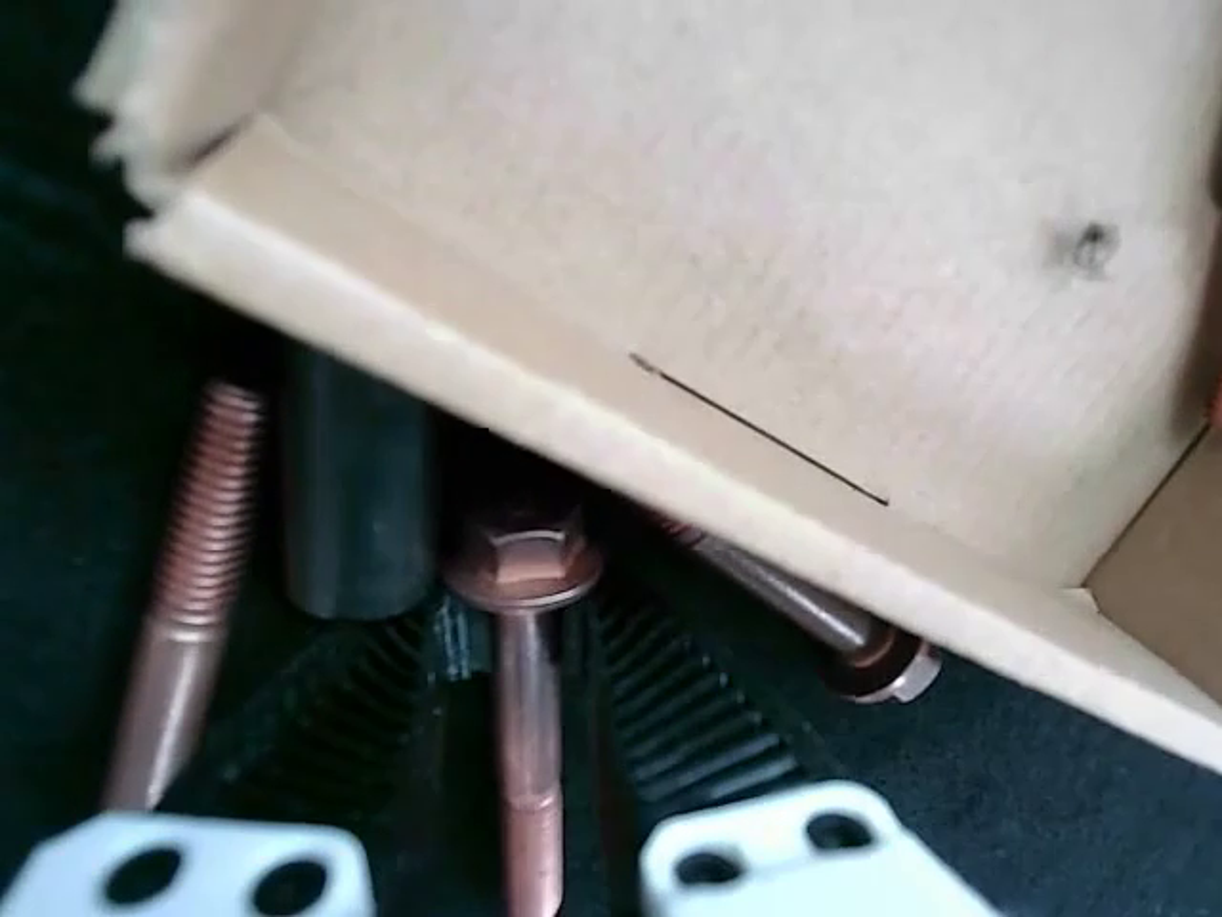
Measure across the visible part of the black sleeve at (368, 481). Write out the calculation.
Actual size ~ 1.7 cm
Edge pixels: (281, 484), (433, 480)
Size in pixels = sqrt((433 - 281)**2 + (484 - 480)**2) = 152 px
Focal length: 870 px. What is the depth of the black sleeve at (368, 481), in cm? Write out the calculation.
Depth = focal length * actual size / size in pixels = 870 * 1.7 / 152 = 9.7 cm
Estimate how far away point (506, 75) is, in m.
0.09
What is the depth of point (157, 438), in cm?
10.1
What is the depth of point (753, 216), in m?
0.11
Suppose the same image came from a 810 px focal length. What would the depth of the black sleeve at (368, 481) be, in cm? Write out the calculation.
Depth = focal length * actual size / size in pixels = 810 * 1.7 / 152 = 9.1 cm
